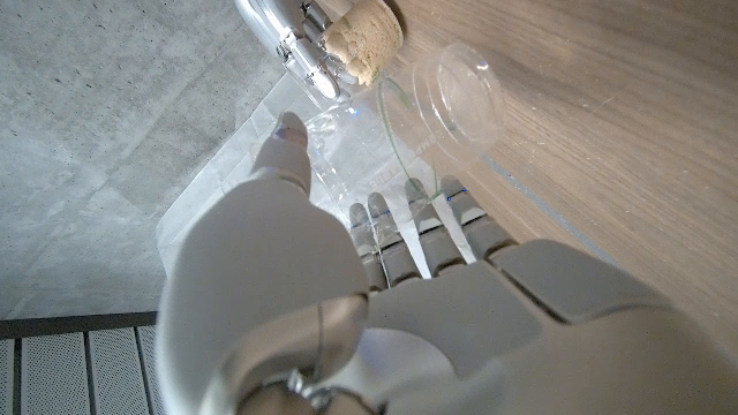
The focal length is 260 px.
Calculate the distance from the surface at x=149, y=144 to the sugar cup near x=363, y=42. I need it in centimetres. About 99.3cm apart.
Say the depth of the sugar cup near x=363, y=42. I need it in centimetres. Estimated at 27.8cm.
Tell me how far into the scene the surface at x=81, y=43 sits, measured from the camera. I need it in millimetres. I'd estimate 669mm.
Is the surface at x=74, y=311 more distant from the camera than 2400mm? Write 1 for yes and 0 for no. 0
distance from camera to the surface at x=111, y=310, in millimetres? Roughly 1307mm from the viewpoint.
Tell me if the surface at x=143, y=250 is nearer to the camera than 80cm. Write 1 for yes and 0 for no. 0
